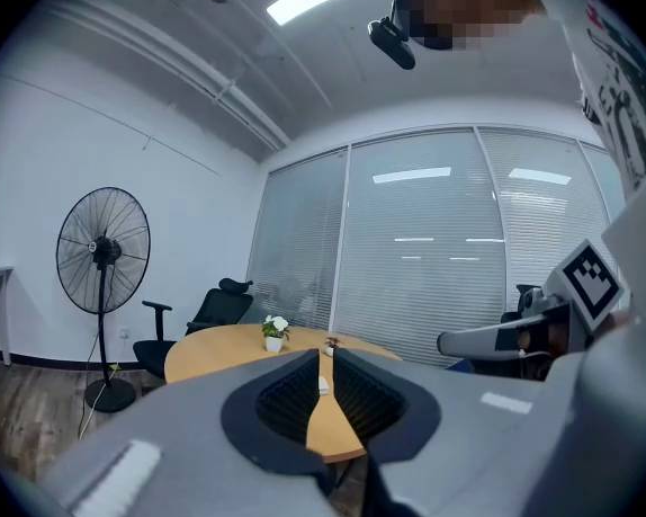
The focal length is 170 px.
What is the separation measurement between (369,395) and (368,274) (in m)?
1.122

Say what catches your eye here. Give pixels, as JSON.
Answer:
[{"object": "glasses case", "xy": [323, 385]}]

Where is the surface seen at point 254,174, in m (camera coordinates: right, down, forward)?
(-0.924, -1.153, 2.112)

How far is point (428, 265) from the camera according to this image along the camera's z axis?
0.963 m

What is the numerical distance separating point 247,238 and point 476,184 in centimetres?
220.5

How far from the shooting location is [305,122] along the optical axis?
195.5 centimetres

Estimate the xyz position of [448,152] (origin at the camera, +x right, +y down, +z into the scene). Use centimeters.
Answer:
(96.2, -83.7, 102.0)

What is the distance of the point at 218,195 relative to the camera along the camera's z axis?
5.530 feet

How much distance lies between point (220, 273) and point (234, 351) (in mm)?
1340

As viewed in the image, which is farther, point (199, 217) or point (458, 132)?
point (199, 217)

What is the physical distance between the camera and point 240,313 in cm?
127.0

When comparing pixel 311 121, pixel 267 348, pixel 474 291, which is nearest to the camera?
pixel 267 348

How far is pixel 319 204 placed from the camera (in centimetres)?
151.3

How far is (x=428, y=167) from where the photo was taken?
108.4 centimetres

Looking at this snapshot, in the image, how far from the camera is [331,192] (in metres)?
1.475

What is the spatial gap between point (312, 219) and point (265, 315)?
3.350 ft

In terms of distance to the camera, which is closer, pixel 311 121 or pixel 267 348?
pixel 267 348

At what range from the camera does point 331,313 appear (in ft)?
3.897
